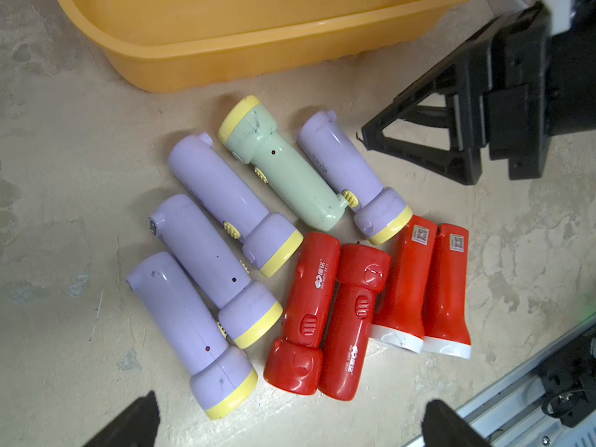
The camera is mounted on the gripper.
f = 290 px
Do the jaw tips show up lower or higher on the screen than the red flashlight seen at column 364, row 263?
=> In the image, the jaw tips appear lower than the red flashlight seen at column 364, row 263.
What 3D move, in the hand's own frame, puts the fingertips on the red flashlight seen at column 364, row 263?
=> The fingertips will meet the red flashlight seen at column 364, row 263 after a gripper-frame move of 0.059 meters right, 0.028 meters down and 0.147 meters forward.
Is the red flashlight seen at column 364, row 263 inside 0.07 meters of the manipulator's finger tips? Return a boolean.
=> False
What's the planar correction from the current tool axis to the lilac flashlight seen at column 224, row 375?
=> Move the gripper 0.049 meters left and 0.077 meters down.
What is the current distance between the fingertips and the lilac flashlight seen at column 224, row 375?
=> Close to 0.124 meters.
